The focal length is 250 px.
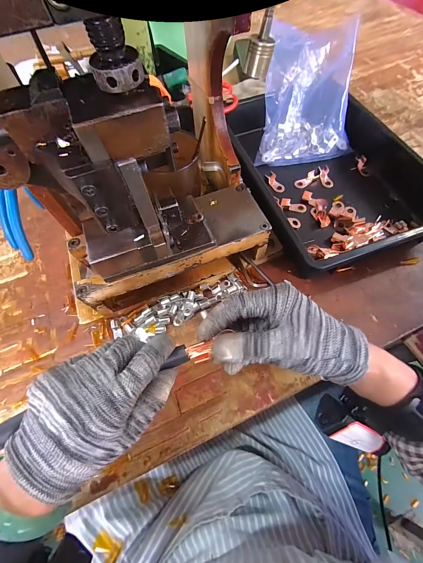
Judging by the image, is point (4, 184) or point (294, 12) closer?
point (4, 184)

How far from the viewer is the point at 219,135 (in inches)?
13.00

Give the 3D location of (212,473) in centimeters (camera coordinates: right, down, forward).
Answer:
(0.1, 28.4, 36.7)

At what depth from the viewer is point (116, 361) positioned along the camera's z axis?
0.591 feet

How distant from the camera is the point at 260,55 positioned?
0.241m

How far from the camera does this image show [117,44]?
0.448 feet

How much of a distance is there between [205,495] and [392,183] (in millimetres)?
560

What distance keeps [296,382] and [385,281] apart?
7.78 inches

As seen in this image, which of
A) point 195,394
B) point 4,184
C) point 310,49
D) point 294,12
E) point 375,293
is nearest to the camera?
point 4,184

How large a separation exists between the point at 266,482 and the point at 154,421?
17.1 cm

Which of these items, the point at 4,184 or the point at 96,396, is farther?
the point at 4,184

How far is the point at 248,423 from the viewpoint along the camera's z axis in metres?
0.473

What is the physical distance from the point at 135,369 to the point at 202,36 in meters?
0.341

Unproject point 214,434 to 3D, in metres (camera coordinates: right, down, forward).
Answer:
(0.003, 0.175, 0.283)

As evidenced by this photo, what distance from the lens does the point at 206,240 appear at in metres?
0.287

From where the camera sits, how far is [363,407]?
0.732 feet

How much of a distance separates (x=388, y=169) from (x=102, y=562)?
70.2 centimetres

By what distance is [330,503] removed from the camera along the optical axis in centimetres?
35.4

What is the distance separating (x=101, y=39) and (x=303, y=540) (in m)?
0.482

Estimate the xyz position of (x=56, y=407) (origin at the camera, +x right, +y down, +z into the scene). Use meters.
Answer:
(-0.102, 0.083, 0.164)

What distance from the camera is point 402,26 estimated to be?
0.710 meters

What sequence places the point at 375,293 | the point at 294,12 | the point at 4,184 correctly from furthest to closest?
1. the point at 294,12
2. the point at 375,293
3. the point at 4,184

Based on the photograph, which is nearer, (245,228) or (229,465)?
(245,228)
